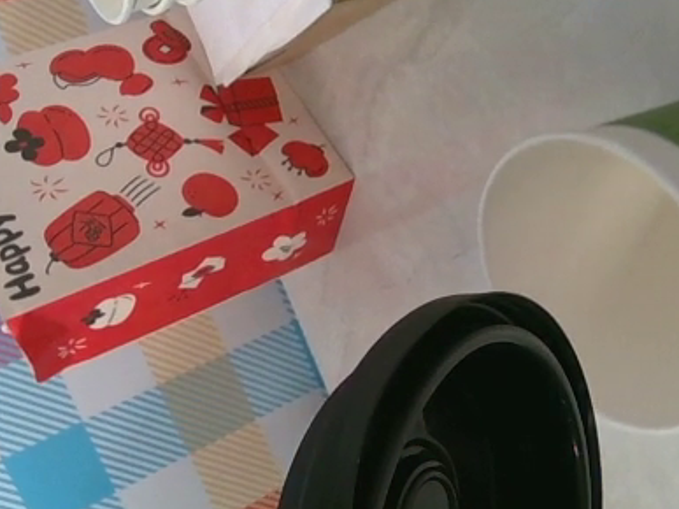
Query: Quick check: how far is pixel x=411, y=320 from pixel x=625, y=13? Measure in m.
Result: Approx. 0.226 m.
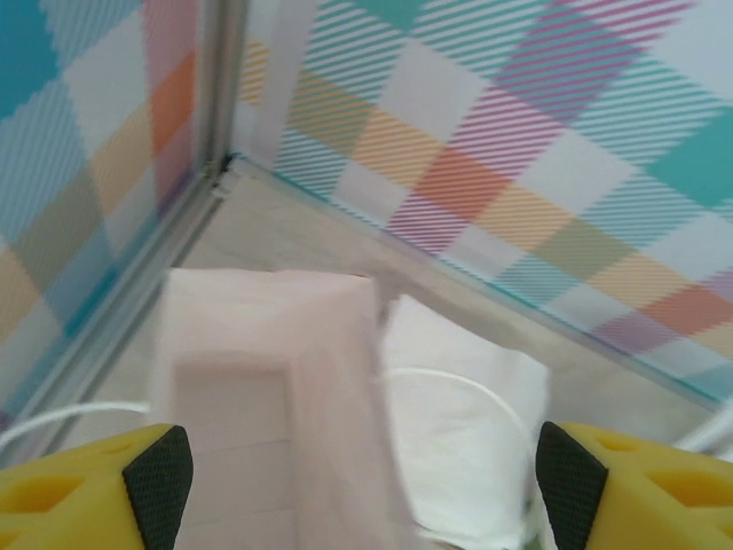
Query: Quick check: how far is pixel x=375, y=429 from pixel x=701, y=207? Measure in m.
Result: Approx. 0.424 m.
